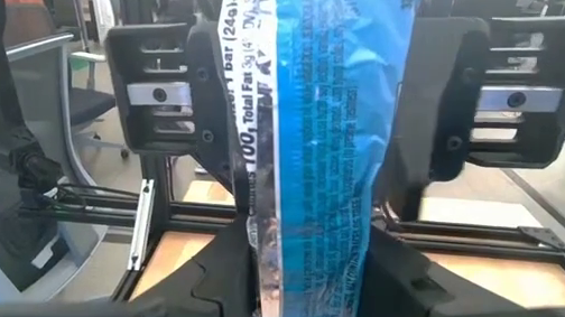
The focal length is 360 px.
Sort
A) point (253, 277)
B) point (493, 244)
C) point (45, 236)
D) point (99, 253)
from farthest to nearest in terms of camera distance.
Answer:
point (99, 253), point (45, 236), point (493, 244), point (253, 277)

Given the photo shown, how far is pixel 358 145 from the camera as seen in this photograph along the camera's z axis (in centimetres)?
7.5

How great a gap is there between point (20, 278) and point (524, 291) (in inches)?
43.44

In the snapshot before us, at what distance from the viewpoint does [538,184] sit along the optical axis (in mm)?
3031

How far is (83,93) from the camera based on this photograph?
2.758 meters

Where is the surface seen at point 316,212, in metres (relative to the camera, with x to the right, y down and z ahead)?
(0.007, 0.012, 0.078)

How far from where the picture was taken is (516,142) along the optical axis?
0.152 m

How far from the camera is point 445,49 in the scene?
12.2cm

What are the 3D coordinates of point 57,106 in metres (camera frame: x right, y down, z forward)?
(-0.663, -0.152, 1.045)

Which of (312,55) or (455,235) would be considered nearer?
(312,55)

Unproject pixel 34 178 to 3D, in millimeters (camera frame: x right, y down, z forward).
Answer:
(-459, 37, 646)

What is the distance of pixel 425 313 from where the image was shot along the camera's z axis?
60 millimetres

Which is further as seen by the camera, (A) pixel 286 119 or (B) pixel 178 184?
(B) pixel 178 184

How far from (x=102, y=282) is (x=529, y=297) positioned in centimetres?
154.7

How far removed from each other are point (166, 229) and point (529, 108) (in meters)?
0.639

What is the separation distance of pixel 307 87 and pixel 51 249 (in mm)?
1153

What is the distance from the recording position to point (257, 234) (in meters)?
0.082

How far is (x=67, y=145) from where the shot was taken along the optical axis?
3.784ft

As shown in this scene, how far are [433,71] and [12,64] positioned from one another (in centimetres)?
93.5

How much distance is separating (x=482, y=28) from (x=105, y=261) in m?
1.857

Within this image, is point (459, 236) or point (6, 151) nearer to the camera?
point (6, 151)

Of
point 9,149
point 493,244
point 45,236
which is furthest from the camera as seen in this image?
point 45,236

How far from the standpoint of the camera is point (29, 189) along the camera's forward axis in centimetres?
65.6
